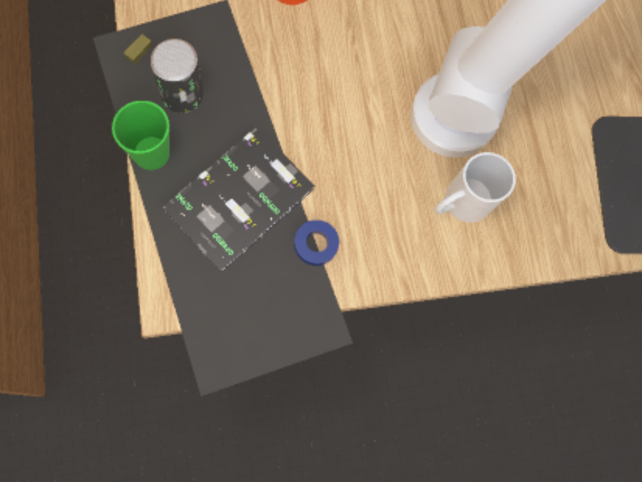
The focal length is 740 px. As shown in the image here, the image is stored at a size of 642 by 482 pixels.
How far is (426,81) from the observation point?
114.5cm

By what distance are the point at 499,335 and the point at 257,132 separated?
1014 mm

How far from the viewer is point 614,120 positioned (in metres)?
1.177

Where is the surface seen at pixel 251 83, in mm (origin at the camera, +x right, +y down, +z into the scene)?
(-110, -250, 1157)

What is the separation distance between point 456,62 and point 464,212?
0.220 metres

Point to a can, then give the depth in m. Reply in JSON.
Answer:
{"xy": [177, 75], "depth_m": 1.020}

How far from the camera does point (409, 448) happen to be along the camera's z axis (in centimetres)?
180.4

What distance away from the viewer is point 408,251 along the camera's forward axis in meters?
1.114

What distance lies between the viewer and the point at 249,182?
3.614 feet

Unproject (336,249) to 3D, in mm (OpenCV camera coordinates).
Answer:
(22, 12, 1085)

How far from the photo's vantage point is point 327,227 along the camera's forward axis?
3.582ft

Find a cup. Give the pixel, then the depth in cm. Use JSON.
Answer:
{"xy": [143, 134], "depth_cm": 110.7}

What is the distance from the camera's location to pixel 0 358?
1.480 meters

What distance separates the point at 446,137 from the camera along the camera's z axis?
112.3cm
